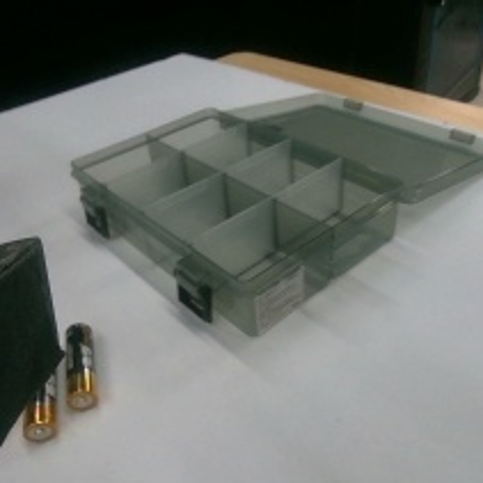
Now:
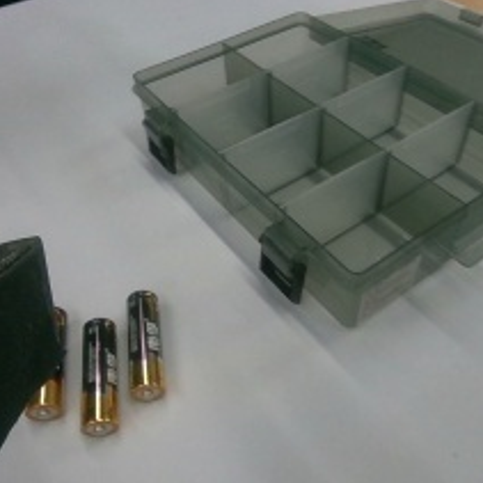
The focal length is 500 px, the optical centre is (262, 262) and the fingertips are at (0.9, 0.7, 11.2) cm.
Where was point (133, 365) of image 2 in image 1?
[70, 380]
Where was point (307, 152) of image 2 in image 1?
[217, 209]
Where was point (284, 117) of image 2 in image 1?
[193, 182]
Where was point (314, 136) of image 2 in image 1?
[221, 196]
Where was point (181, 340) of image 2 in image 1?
[112, 361]
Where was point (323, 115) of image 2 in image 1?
[226, 178]
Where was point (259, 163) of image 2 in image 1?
[177, 219]
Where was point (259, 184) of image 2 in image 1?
[173, 231]
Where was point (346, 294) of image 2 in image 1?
[242, 302]
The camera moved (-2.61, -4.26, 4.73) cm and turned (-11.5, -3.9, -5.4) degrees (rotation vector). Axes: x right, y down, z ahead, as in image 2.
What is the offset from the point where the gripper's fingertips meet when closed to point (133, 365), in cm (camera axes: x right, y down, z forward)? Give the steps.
Same point in image 1: (70, 380)
Lens distortion: small
With the camera's turn undone = (70, 380) rotated by (11.5, 3.9, 5.4) degrees = (107, 260)
Disparity in y = 260 - 365 = -105 px
Pixels from centre = 260 - 262 = -2 px
Depth = (focal length * move down - pixels from centre * move ahead) / disparity = (500 * (-4.26) - (-2) * 4.73) / (-105) = (-2130 - (-9.46)) / (-105) = -2120.54 / (-105) = 20.2 cm
Right of the camera = (x - centre x) * depth / focal length = (133 - 262) * 20.2 / 500 = -5.2 cm
Down from the camera = (y - centre y) * depth / focal length = (365 - 262) * 20.2 / 500 = 4.2 cm
Offset = (right, down, depth) - fingertips = (-5.2, 4.2, 20.2) - (0.9, 0.7, 11.2) = (-6.1, 3.5, 9.0) cm
Between the fingers? no
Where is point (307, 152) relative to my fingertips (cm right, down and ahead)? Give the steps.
Same point in image 1: (217, 209)
Lens distortion: small
With the camera's turn undone = (217, 209) rotated by (11.5, 3.9, 5.4) degrees = (260, 102)
Disparity in y = 102 - 152 = -50 px
Pixels from centre = 102 - 262 = -160 px
Depth = (focal length * move down - pixels from centre * move ahead) / disparity = (500 * (-4.26) - (-160) * 4.73) / (-50) = (-2130 - (-756.8)) / (-50) = -1373.2 / (-50) = 27.5 cm
Right of the camera = (x - centre x) * depth / focal length = (307 - 262) * 27.5 / 500 = 2.5 cm
Down from the camera = (y - centre y) * depth / focal length = (152 - 262) * 27.5 / 500 = -6.0 cm
Offset = (right, down, depth) - fingertips = (2.5, -6.0, 27.5) - (0.9, 0.7, 11.2) = (1.6, -6.7, 16.3) cm
Between the fingers? no
